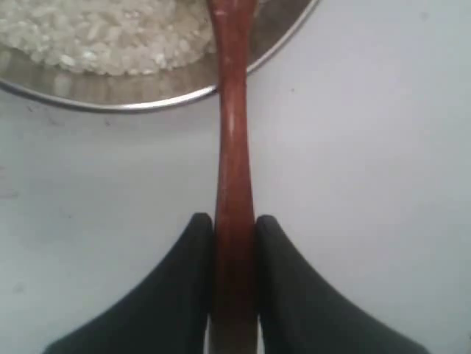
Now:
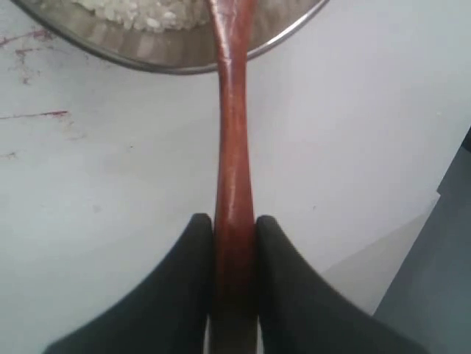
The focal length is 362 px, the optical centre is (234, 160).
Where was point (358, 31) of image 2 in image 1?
[352, 129]
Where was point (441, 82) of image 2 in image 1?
[464, 203]
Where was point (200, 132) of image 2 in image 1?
[156, 214]
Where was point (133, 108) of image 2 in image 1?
[74, 173]
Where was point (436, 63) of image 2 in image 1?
[455, 180]
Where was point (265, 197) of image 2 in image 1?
hidden
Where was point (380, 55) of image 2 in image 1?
[381, 160]
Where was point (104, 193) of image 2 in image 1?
[27, 270]
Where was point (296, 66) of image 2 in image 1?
[277, 156]
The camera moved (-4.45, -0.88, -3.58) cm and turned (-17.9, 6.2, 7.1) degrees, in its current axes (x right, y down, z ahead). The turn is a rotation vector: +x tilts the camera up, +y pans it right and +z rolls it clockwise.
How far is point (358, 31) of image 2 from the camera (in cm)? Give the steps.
Match in image 1: (352, 129)
Lens distortion: small
With the camera's turn undone = (352, 129) rotated by (17.9, -6.2, -7.1) degrees = (306, -2)
Parallax in x = 306 - 358 = -52 px
Pixels from centre = 306 - 234 = 72 px
Depth = (focal length * move right - pixels from centre * move ahead) / parallax = (362 * (-4.45) - 72 * (-3.58)) / (-52) = (-1610.9 - (-257.76)) / (-52) = -1353.14 / (-52) = 26.0 cm
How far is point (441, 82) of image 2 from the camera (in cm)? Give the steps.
Match in image 1: (464, 203)
Lens distortion: small
With the camera's turn undone = (464, 203) rotated by (17.9, -6.2, -7.1) degrees = (413, 64)
Parallax in x = 413 - 441 = -28 px
Pixels from centre = 413 - 234 = 179 px
Depth = (focal length * move right - pixels from centre * move ahead) / parallax = (362 * (-4.45) - 179 * (-3.58)) / (-28) = (-1610.9 - (-640.82)) / (-28) = -970.08 / (-28) = 34.6 cm
